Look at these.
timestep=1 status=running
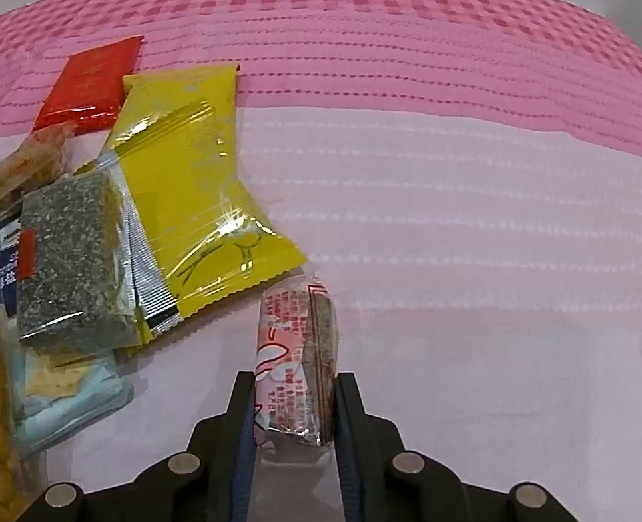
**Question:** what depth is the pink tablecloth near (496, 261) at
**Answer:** It's about 16.6 centimetres away.

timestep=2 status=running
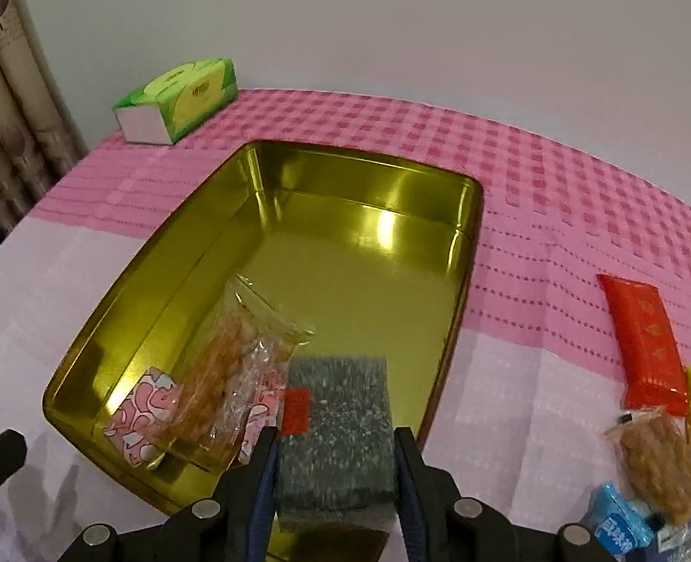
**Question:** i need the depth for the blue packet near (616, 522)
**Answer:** Its depth is about 11.4 centimetres.

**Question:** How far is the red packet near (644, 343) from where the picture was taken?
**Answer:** Its depth is about 18.6 centimetres.

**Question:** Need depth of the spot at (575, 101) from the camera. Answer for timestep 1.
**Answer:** I'd say 24.1 centimetres.

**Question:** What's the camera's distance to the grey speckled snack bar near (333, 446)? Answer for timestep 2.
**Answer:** 9.8 centimetres from the camera.

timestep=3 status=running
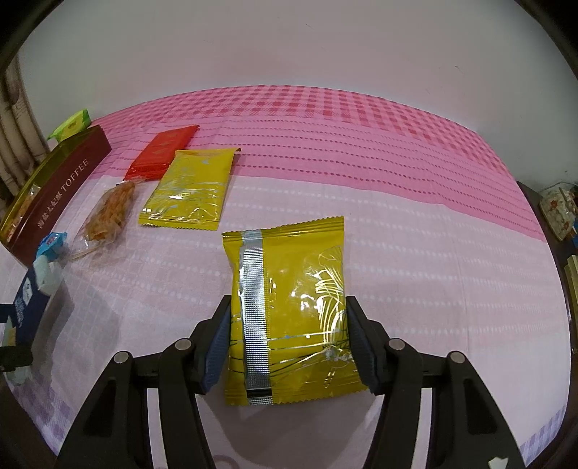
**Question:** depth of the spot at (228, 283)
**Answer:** Roughly 13.4 centimetres.

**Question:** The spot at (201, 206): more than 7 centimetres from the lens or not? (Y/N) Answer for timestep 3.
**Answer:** Y

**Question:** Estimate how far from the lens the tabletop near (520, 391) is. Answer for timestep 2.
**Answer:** About 18.5 centimetres.

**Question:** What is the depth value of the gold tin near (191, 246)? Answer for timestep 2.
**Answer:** 23.4 centimetres or so.

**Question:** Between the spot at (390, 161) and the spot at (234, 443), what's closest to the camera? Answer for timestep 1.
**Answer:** That's the spot at (234, 443).

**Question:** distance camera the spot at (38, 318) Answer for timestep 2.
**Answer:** Depth: 23.6 centimetres.

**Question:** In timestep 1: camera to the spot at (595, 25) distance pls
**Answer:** Roughly 34.5 centimetres from the viewpoint.

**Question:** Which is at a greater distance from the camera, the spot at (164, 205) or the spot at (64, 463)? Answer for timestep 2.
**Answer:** The spot at (164, 205) is farther.

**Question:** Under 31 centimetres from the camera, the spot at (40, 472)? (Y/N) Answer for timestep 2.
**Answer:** Y

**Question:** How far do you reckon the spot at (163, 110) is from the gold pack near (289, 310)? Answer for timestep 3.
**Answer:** They're about 42.4 centimetres apart.

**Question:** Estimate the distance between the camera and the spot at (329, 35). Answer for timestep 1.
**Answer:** The depth is 25.9 centimetres.

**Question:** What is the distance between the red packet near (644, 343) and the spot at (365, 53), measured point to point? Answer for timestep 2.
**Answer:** That's roughly 40.3 centimetres.

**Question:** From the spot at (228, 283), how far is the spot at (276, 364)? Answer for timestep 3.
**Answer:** Roughly 6.0 centimetres.

